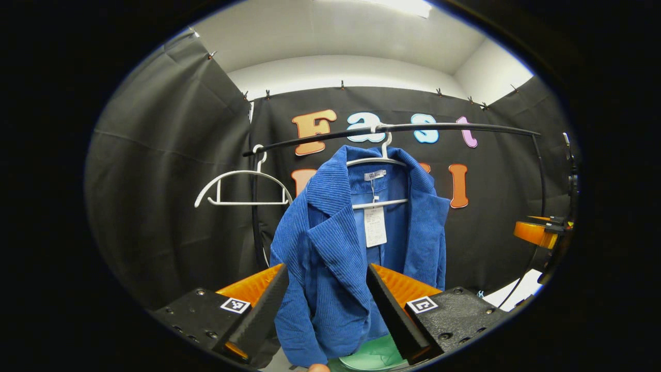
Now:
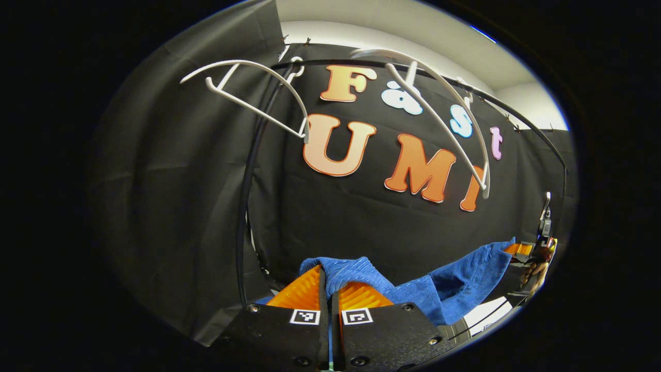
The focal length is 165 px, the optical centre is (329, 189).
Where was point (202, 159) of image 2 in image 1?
[219, 228]
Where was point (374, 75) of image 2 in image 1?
[333, 116]
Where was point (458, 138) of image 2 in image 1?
[427, 146]
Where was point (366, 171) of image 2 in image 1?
hidden
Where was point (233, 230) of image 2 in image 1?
hidden
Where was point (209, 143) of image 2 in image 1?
[220, 215]
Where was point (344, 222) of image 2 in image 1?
hidden
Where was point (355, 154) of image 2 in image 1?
hidden
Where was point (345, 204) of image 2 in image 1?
hidden
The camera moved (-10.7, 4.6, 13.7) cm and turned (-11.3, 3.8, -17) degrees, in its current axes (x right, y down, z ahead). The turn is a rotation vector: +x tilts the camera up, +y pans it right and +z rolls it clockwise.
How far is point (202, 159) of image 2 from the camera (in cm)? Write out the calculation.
Same point in image 1: (219, 228)
Lens distortion: too large to triangulate
Depth ≈ 47.9 cm
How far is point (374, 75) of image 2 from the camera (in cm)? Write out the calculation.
Same point in image 1: (333, 116)
Lens distortion: too large to triangulate
Depth ≈ 66.8 cm
